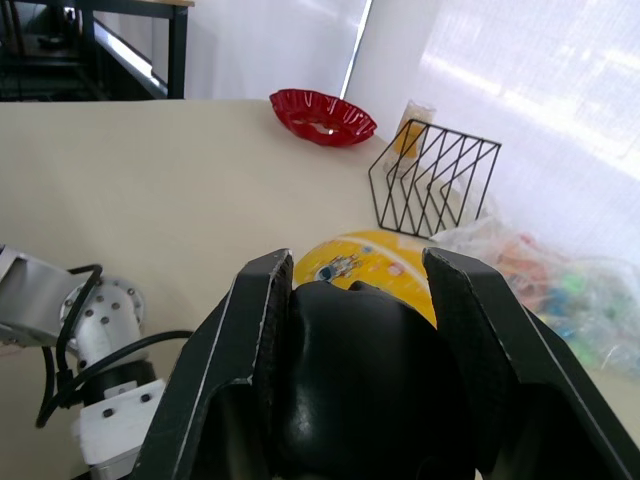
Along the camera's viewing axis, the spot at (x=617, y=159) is 65.1 centimetres out.
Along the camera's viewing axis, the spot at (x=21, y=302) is 26.7 centimetres out.
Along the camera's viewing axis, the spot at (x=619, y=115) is 63.9 centimetres out.
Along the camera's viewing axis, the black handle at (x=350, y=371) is 7.0 centimetres out.
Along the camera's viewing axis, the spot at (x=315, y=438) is 6.4 centimetres out.
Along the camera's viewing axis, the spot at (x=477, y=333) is 6.8 centimetres out.
